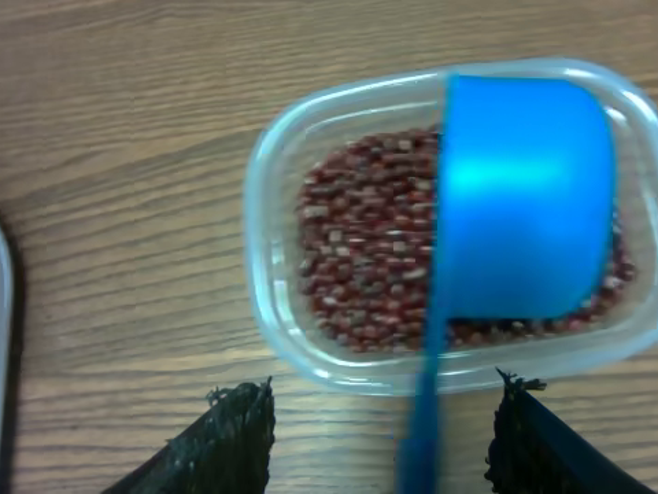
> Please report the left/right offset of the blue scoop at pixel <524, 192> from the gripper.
right by 3.7 cm
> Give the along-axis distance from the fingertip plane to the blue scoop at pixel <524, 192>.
4.7 cm
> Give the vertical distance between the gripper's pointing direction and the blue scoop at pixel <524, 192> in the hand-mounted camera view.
up by 3.3 cm
